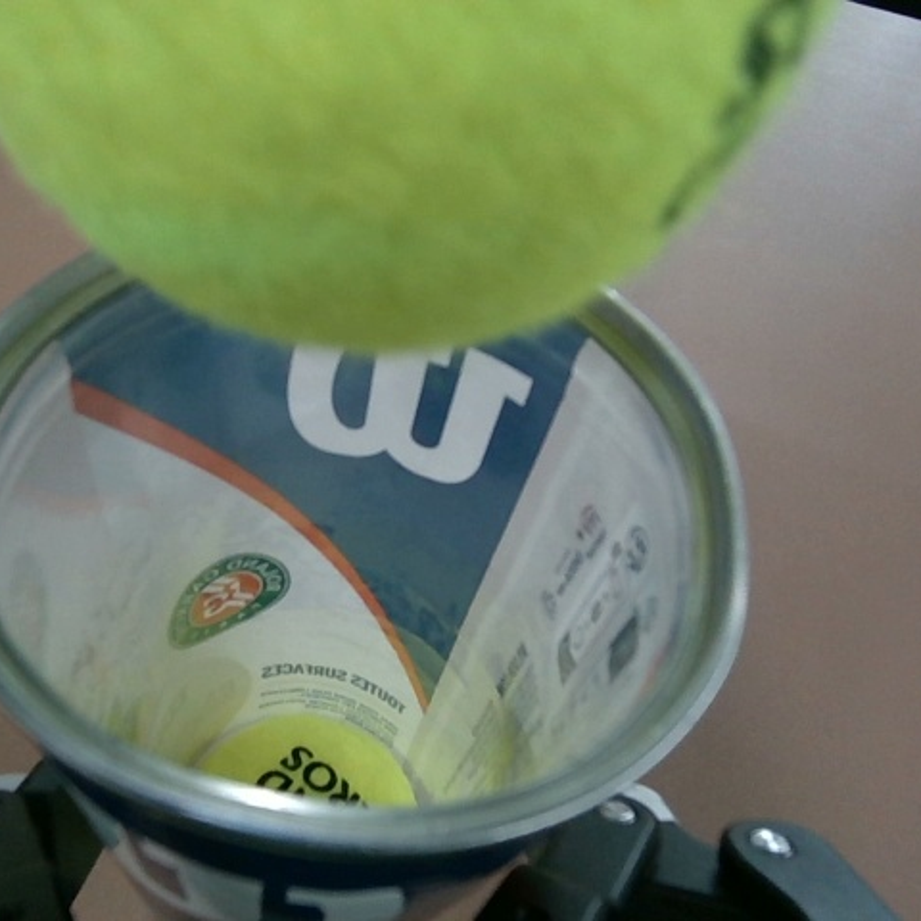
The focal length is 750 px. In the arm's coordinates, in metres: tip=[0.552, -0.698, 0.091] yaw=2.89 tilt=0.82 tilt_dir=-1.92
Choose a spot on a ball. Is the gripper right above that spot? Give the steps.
Ball: at (382, 152)
Going straight down, the gripper lands at: (321, 749)
Error right in the image ≈ 0.000 m
Error up in the image ≈ 0.002 m
Image right, in the arm's axes = (cos(yaw), sin(yaw)) = (cos(2.89), sin(2.89)) = (-0.969, 0.249)
Image up, in the arm's axes = (-sin(yaw), cos(yaw)) = (-0.249, -0.969)
Move = error right × image right + error up × image up = 0.000 × (-0.969, 0.249) + 0.002 × (-0.249, -0.969) = (0.000, -0.002) m
Goal = tip + move = (0.552, -0.698) + (0.000, -0.002) = (0.552, -0.700) m
Length of the move = √(0.000² + (-0.002)²) = 0.002 m
Lined up (within 0.02 m)? 0.002 < 0.02, so yes
